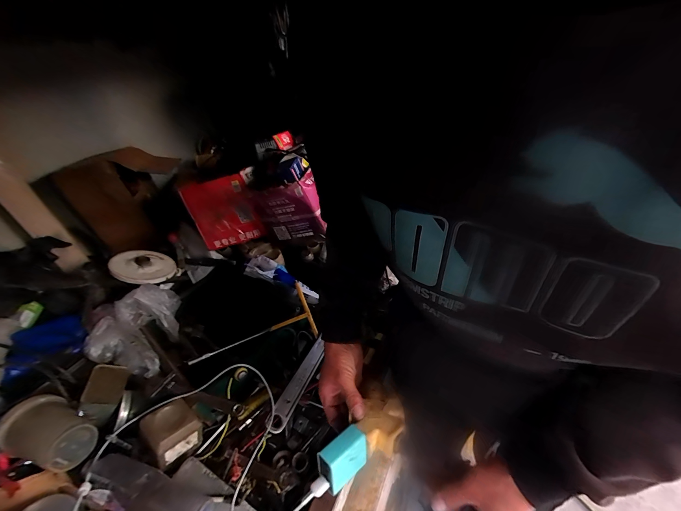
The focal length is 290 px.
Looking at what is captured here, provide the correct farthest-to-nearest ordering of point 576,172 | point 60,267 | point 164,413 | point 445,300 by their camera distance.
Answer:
point 60,267, point 164,413, point 445,300, point 576,172

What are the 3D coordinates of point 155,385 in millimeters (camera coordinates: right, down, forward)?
(-384, 270, 609)

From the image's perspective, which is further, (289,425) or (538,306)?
(289,425)

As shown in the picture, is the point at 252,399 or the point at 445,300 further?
the point at 252,399

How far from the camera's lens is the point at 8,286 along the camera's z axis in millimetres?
664

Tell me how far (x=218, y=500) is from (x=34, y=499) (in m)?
0.28

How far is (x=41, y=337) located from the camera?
671 millimetres

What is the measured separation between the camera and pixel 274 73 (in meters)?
0.97

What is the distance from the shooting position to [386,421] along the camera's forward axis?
0.40 meters

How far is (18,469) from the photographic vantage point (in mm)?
492

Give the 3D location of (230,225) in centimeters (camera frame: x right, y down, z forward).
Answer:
(-32.1, -8.7, 85.3)

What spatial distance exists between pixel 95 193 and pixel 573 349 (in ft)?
3.89

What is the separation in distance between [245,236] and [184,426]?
19.75 inches

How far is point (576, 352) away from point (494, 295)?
7.2cm

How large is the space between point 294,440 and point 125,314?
1.578 ft

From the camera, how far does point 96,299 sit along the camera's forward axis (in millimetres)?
771

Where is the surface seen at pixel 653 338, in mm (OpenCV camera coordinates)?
(200, 53, 187)

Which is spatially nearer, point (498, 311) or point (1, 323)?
point (498, 311)

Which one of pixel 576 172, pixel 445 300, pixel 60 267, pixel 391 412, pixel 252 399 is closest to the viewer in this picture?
pixel 576 172

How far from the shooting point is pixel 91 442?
0.50 metres

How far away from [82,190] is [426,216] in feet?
3.43

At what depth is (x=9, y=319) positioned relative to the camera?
0.67 meters

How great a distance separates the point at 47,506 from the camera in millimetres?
463
